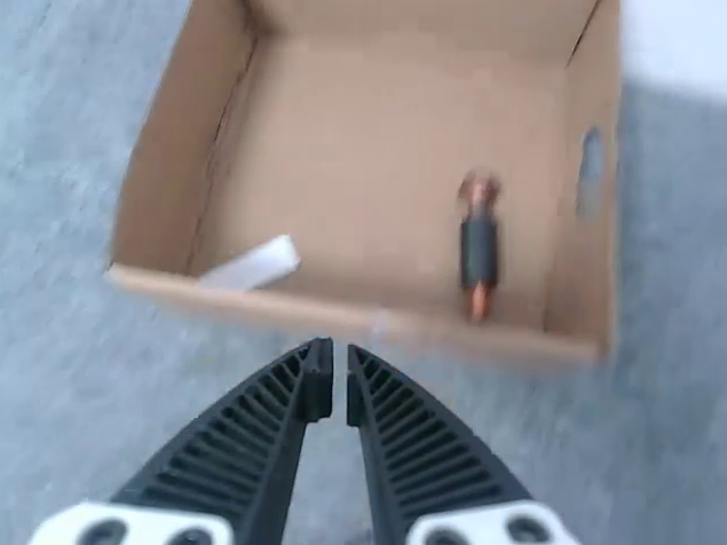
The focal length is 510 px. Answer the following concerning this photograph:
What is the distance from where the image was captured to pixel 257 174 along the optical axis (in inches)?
11.00

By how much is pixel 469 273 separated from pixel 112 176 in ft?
0.653

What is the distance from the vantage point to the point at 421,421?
104 mm

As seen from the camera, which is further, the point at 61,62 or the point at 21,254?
the point at 61,62

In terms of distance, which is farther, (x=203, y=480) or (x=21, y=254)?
(x=21, y=254)

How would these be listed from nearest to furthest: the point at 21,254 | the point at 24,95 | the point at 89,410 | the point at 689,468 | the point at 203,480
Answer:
the point at 203,480, the point at 689,468, the point at 89,410, the point at 21,254, the point at 24,95

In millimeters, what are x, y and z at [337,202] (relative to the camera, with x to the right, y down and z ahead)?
(-14, -37, 272)

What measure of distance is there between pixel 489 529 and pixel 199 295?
14.6cm

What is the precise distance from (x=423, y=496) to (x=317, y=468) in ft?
0.546

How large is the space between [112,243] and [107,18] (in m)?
0.191

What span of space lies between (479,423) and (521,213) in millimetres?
107

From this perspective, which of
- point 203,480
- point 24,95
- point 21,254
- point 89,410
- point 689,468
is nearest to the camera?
point 203,480

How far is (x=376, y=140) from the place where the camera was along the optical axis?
0.282m

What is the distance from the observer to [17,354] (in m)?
0.261

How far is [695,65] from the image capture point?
11.25 inches

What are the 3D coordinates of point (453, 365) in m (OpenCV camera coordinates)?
(0.043, 0.045, 0.247)

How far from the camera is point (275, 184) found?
0.277 metres

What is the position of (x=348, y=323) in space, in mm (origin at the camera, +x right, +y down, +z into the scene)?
(-5, 18, 186)

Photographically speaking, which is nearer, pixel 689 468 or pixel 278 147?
pixel 689 468

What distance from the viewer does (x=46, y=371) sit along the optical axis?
0.848 ft

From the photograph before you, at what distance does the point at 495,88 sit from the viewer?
0.941 feet

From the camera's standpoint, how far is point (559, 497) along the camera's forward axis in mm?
229
